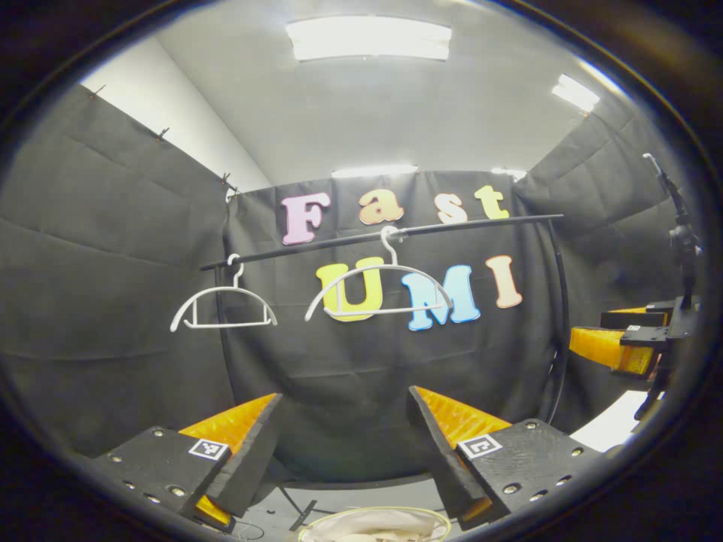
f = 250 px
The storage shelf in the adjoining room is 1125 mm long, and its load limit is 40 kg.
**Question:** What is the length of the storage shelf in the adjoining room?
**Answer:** The storage shelf in the adjoining room is 1125 mm long.

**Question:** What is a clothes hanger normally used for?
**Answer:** It is normally used for hanging garments so that they keep their shape and remain free of creases.

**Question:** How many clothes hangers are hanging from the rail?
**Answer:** Two hangers.

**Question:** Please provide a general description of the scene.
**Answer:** The photo shows an area enclosed by dark curtains, with colourful letters on the back curtain and pale hangers suspended from a dark rail. Black and orange gripper jaws extend into the lower part of the view, and a similar gripper is visible at the right. A cream item lies at the bottom, and bright lights are on the ceiling.

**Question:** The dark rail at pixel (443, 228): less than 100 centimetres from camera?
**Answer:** yes

